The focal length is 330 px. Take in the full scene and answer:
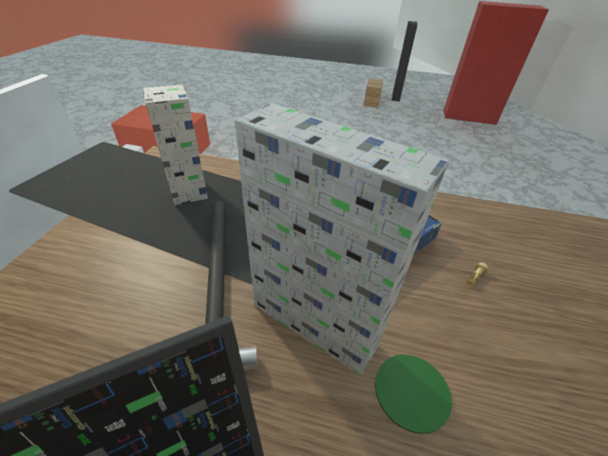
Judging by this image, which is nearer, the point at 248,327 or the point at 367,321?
the point at 367,321

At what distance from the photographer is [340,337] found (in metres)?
0.394

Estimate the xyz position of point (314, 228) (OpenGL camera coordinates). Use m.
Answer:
(0.010, 0.000, -0.312)

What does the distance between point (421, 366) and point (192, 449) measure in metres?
0.291

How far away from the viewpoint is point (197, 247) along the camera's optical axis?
0.574 meters

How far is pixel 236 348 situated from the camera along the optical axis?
0.240 m

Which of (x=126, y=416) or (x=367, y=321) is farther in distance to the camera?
(x=367, y=321)

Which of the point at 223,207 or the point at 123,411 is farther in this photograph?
the point at 223,207

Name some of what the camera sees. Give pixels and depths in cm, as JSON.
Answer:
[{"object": "box", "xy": [176, 142], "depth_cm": 57.8}, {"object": "coaster", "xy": [413, 393], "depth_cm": 40.1}]

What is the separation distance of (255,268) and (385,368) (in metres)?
0.213

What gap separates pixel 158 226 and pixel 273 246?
0.338m

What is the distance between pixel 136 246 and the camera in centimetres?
57.2

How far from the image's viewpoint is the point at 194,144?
594 millimetres

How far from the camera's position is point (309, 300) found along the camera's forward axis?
39.0 centimetres

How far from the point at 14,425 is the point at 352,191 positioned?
0.259 meters

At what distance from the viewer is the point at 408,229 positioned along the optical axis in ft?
0.819

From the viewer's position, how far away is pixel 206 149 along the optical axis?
2630 millimetres

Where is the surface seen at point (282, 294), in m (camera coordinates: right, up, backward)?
(-0.028, -0.087, -0.421)
